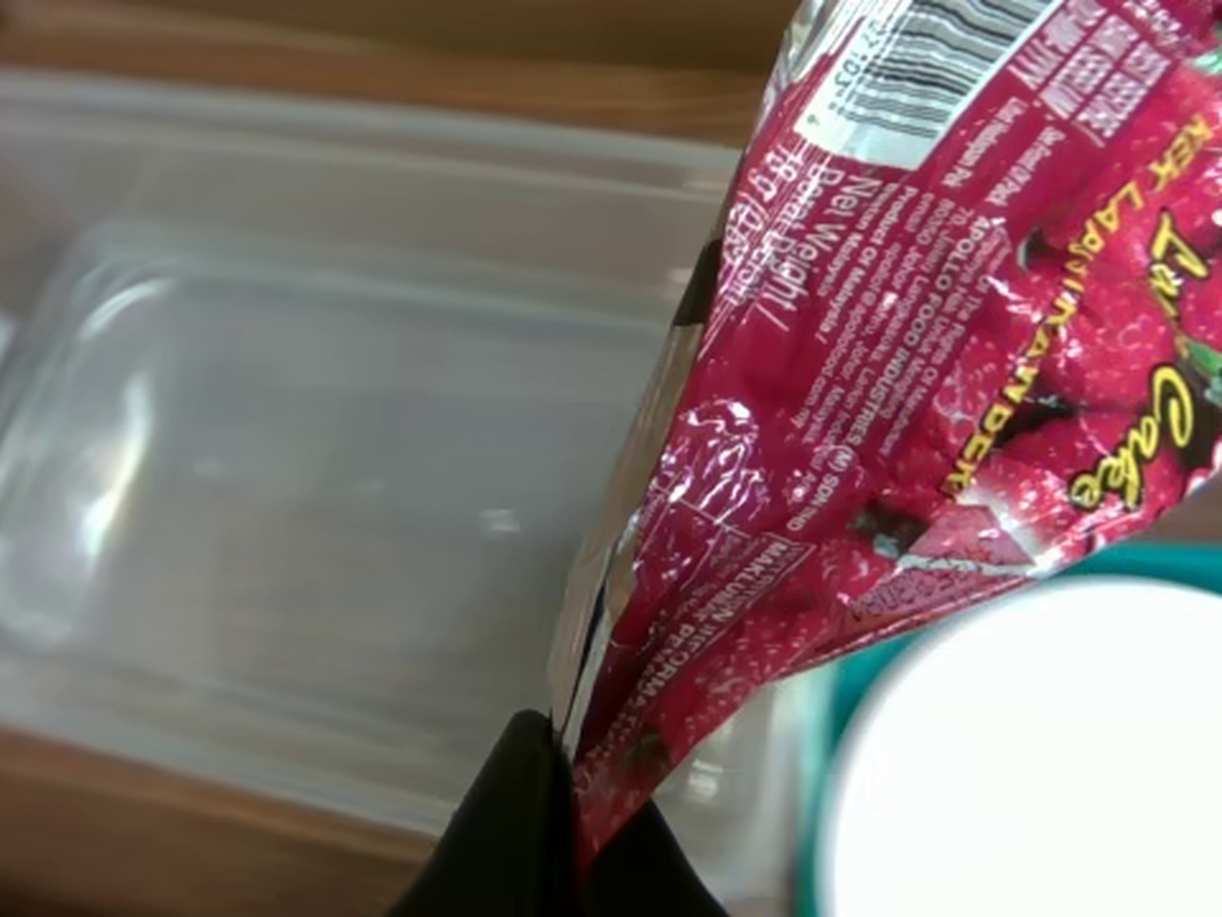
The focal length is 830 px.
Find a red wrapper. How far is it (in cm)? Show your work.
Position in the image: (1032, 271)
Edge pixels: (673, 333), (1147, 525)
Size in the image = √((1147 - 673)² + (525 - 333)²) = 511 px
Real size ≈ 5.0 cm
Distance = focal length × real size / size in the image = 830 × 5.0 / 511 = 8.1 cm
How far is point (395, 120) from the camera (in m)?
0.25
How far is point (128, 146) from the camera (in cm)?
27.4
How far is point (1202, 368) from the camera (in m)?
0.08
